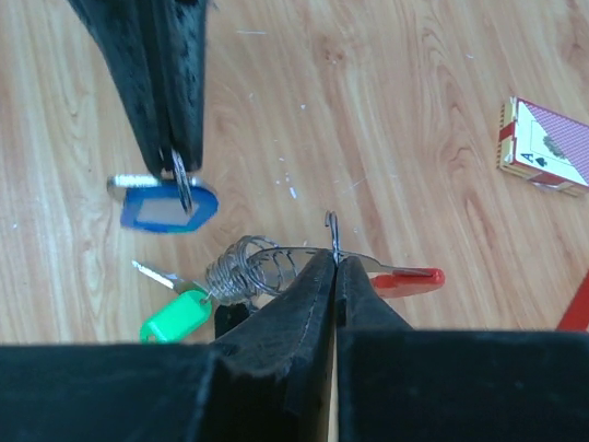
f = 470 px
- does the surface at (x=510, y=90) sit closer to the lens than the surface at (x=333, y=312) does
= no
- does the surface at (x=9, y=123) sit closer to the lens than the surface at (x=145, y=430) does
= no
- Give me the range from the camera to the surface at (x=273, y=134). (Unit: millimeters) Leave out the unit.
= 354
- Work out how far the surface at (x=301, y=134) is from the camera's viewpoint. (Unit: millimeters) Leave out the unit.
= 359
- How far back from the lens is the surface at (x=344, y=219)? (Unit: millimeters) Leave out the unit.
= 351
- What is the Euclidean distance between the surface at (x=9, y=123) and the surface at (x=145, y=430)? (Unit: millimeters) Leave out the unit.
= 338
